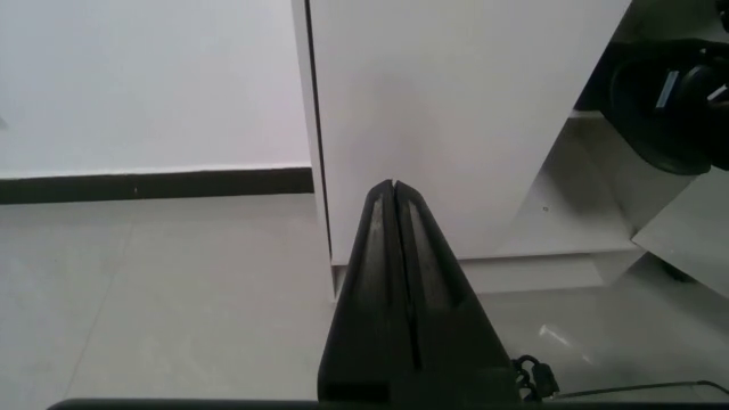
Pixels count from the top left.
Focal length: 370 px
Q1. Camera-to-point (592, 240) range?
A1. about 493mm

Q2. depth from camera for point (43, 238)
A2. about 619mm

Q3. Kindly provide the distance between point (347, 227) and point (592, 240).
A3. about 336mm

